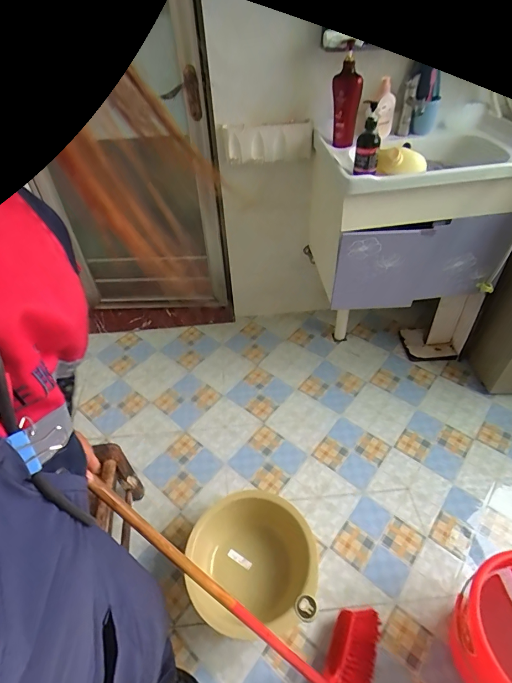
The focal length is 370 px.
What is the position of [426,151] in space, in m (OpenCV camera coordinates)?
(0.594, -0.660, 1.293)

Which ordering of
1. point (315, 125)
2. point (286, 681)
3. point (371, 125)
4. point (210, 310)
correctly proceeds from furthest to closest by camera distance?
point (210, 310), point (315, 125), point (371, 125), point (286, 681)

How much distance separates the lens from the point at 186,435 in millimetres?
1398

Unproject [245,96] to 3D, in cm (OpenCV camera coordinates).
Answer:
(-3.8, -86.6, 131.1)

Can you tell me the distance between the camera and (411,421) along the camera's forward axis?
4.572ft

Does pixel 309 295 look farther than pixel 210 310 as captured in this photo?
No

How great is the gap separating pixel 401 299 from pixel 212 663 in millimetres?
1191

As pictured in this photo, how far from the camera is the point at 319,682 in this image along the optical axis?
0.82 m

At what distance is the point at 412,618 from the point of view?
980 mm

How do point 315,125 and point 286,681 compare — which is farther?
point 315,125

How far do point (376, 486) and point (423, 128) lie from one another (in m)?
1.26

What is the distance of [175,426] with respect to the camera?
1434mm

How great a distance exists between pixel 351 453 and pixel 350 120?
3.764 ft

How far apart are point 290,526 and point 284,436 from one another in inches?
14.26

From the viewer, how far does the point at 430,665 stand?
0.91 meters

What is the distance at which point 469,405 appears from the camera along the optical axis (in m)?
1.41

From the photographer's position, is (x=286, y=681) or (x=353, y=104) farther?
(x=353, y=104)

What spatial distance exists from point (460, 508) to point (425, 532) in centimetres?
14.1

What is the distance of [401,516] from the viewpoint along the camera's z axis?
116.2 centimetres

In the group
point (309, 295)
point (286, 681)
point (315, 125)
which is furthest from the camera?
point (309, 295)

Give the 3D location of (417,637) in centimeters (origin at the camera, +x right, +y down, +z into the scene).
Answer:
(41.5, 75.9, 95.2)

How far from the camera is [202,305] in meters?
1.90

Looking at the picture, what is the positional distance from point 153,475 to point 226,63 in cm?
147.4
